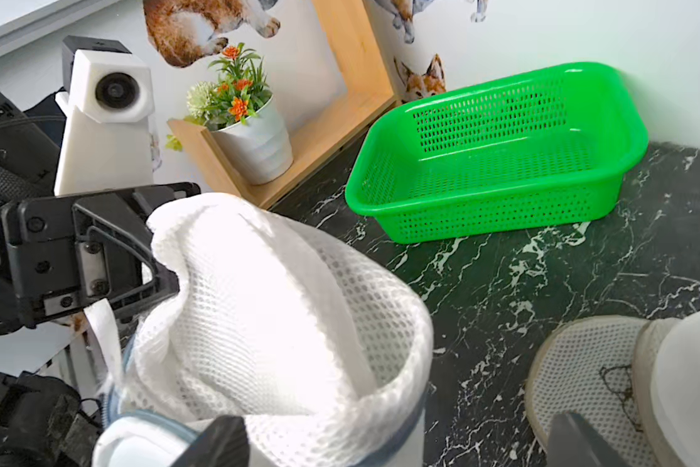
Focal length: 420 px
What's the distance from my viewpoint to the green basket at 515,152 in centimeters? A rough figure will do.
69 cm
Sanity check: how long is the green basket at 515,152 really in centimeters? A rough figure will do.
38 cm
